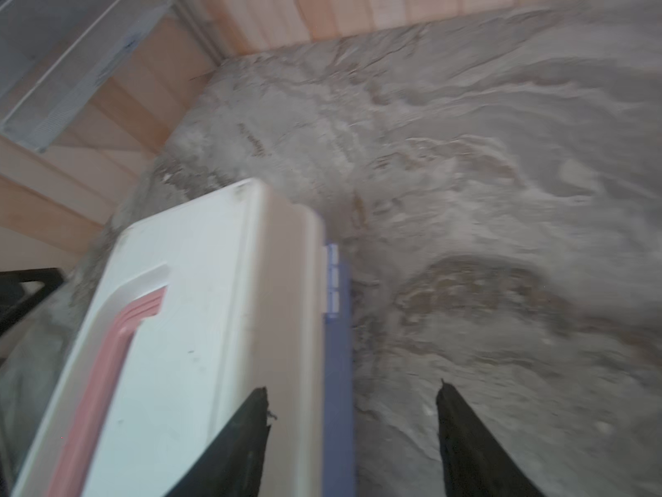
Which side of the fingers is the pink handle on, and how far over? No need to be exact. Left by 159 mm.
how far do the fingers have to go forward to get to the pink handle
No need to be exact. 26 mm.
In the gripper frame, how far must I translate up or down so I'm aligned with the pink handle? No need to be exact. Down by 96 mm.
